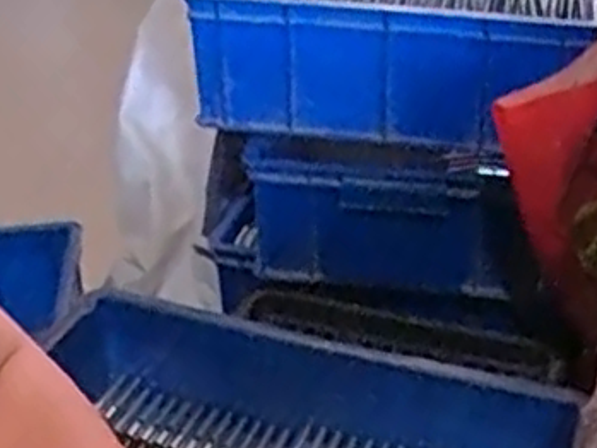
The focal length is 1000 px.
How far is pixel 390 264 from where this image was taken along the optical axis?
3.396 feet

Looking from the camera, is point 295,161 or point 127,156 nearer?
point 295,161

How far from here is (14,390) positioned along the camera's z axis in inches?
14.65

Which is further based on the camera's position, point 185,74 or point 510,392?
point 185,74

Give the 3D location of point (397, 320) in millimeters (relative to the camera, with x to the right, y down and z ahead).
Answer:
(104, 101, 1046)

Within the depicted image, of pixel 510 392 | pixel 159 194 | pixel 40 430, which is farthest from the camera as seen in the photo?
pixel 159 194

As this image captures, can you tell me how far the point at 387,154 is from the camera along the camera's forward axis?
97.9 centimetres

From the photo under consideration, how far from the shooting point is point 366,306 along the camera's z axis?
1.050 meters

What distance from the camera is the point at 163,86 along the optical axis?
1430mm

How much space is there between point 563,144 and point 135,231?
0.780m

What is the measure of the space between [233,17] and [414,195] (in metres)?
0.252

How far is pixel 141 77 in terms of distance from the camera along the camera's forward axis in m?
1.416

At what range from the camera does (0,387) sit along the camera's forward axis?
1.220ft

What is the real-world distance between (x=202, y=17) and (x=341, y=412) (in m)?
0.424

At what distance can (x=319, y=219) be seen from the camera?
3.314 ft

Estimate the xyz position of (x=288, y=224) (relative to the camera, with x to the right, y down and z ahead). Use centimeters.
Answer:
(-1.0, 0.1, 100.8)

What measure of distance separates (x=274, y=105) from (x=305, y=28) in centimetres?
8.5

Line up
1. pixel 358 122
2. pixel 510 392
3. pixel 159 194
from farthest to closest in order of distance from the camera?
pixel 159 194
pixel 358 122
pixel 510 392

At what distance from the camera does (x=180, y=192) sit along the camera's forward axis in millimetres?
1398

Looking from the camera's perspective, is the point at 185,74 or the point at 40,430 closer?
the point at 40,430

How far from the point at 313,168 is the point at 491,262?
8.18 inches

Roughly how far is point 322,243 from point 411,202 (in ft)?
0.335

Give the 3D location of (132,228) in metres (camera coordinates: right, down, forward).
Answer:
(-0.231, 0.005, 1.409)
